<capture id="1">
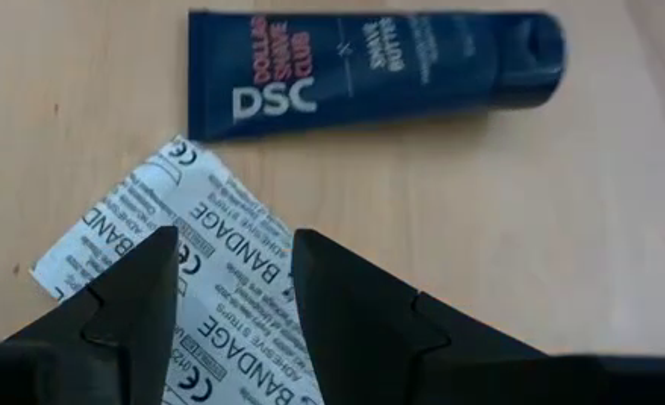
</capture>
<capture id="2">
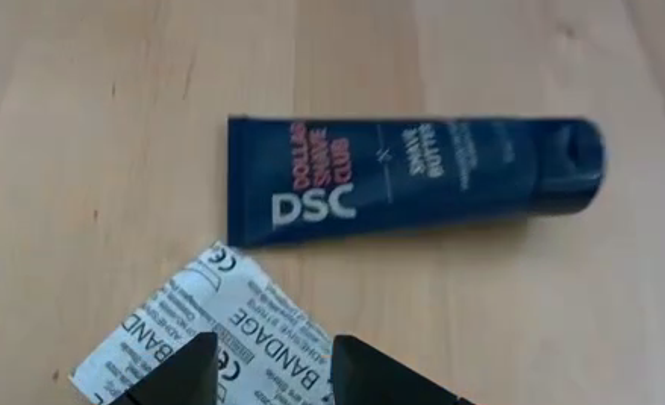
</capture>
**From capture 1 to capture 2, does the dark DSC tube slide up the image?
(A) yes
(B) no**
(B) no

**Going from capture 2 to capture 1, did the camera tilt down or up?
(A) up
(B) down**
(B) down

